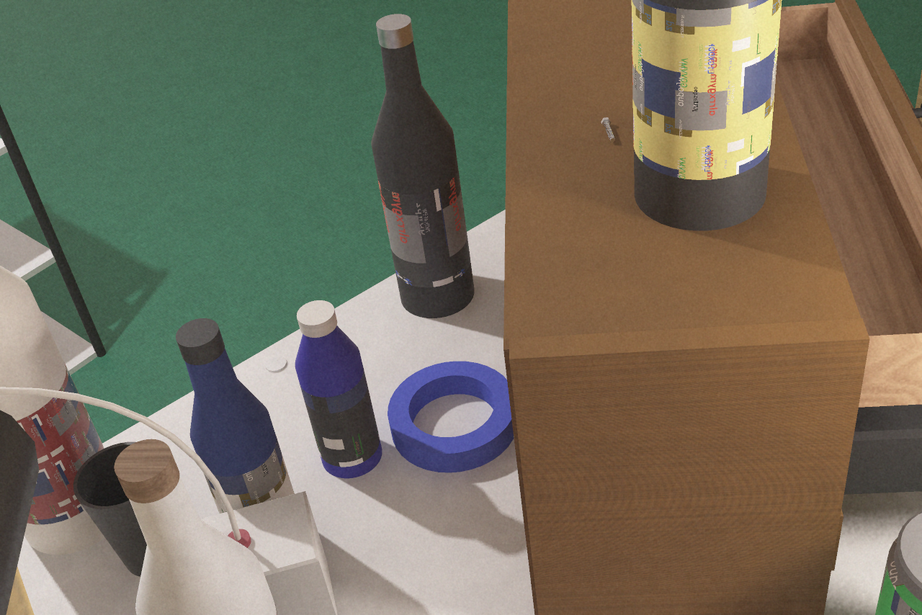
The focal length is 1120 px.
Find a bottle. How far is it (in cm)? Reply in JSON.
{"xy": [419, 184], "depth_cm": 101.3}
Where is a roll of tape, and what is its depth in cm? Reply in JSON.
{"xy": [456, 447], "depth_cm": 94.8}
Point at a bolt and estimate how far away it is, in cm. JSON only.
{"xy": [607, 126], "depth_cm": 83.1}
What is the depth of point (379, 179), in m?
1.034
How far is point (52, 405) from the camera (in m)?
0.857
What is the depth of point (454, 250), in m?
1.074
